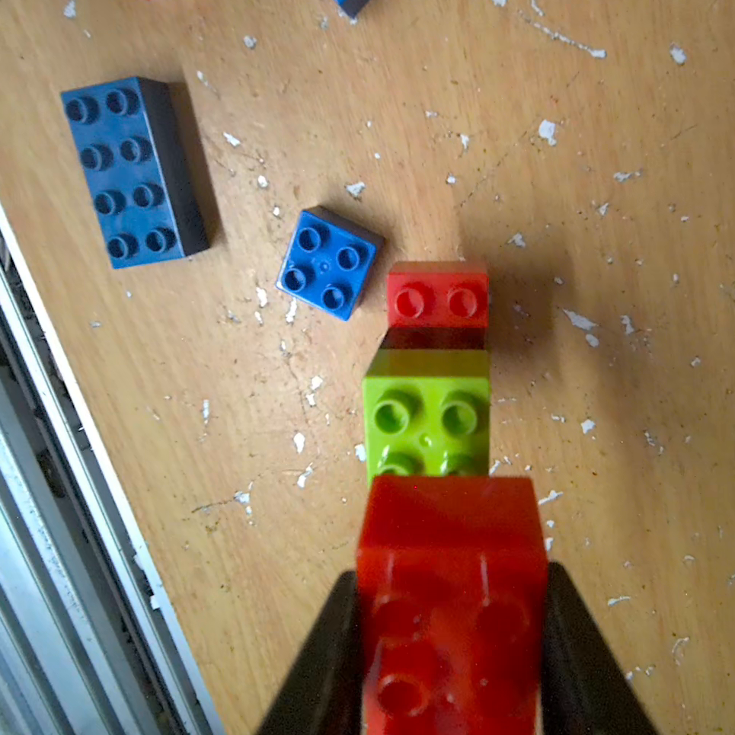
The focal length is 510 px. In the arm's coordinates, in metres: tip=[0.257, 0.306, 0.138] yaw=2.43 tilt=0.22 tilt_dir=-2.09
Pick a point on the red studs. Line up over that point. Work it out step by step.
Red studs: at (437, 301)
Going straight down, the gripper lands at: (437, 597)
Gap right in the picture: about -0.004 m
Gap up in the picture: about 0.035 m
Picture right, in the arm's axes = (cos(yaw), sin(yaw)) = (cos(2.43), sin(2.43)) = (-0.757, 0.653)
Picture up, in the arm's axes = (-sin(yaw), cos(yaw)) = (-0.653, -0.757)
Move = gap right * picture right + gap up * picture up = -0.004 * (-0.757, 0.653) + 0.035 * (-0.653, -0.757) = (-0.020, -0.029) m
New position = tip + move = (0.257, 0.306) + (-0.020, -0.029) = (0.237, 0.277) m
Distance to move = sqrt((-0.020)^2 + (-0.029)^2) = 0.035 m
Lined up already (within 0.02 m)? 0.035 >= 0.02, so no
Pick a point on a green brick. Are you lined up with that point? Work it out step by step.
Green brick: at (426, 406)
Going straight down, the gripper lands at: (437, 597)
Gap right in the picture: about -0.004 m
Gap up in the picture: about 0.020 m
Picture right, in the arm's axes = (cos(yaw), sin(yaw)) = (cos(2.43), sin(2.43)) = (-0.757, 0.653)
Picture up, in the arm's axes = (-sin(yaw), cos(yaw)) = (-0.653, -0.757)
Move = gap right * picture right + gap up * picture up = -0.004 * (-0.757, 0.653) + 0.020 * (-0.653, -0.757) = (-0.010, -0.018) m
New position = tip + move = (0.257, 0.306) + (-0.010, -0.018) = (0.247, 0.288) m
Distance to move = sqrt((-0.010)^2 + (-0.018)^2) = 0.021 m
Lined up (within 0.02 m)? 0.021 >= 0.02, so no
